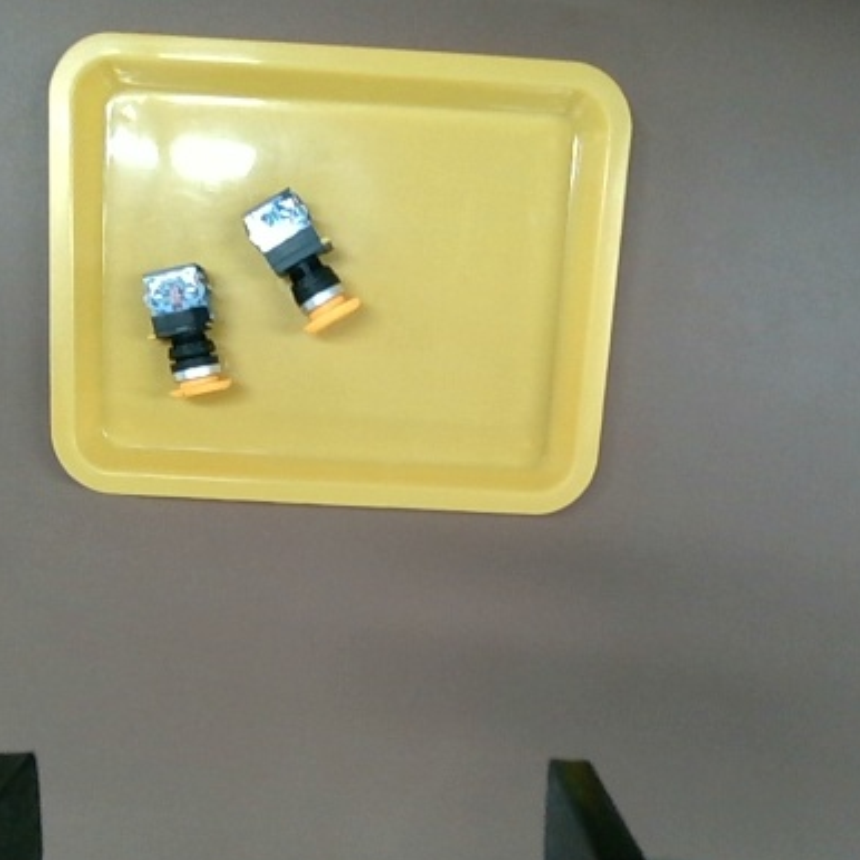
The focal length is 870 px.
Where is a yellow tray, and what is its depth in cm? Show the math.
Position in the image: (457, 177)
Edges: (51, 259), (614, 292)
Span in pixels = √((614 − 51)² + (292 − 259)²) = 564 px
Real span ≈ 33.4 cm
Depth = focal length × real span / span in pixels = 870 × 33.4 / 564 = 51.5 cm
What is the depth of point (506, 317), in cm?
54.0
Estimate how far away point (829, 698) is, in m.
0.584
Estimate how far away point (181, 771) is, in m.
0.586
